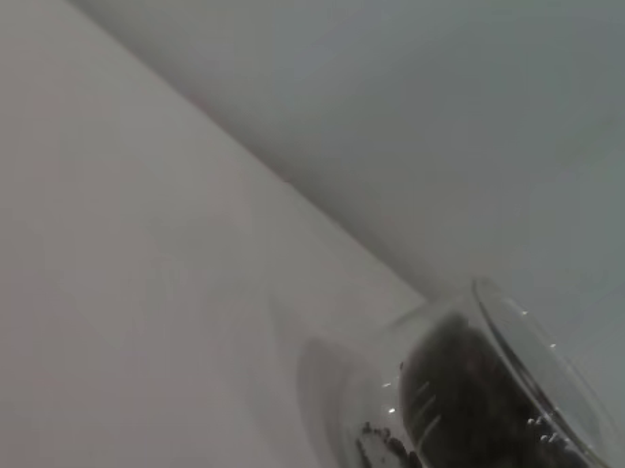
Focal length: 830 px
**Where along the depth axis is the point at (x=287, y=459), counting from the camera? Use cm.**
26.2

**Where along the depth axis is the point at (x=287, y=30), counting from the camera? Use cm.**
41.1

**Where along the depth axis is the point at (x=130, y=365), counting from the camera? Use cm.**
23.0

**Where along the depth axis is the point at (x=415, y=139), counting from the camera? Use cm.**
45.7

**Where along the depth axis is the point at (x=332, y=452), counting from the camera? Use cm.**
28.9

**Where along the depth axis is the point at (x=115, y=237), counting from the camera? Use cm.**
27.0

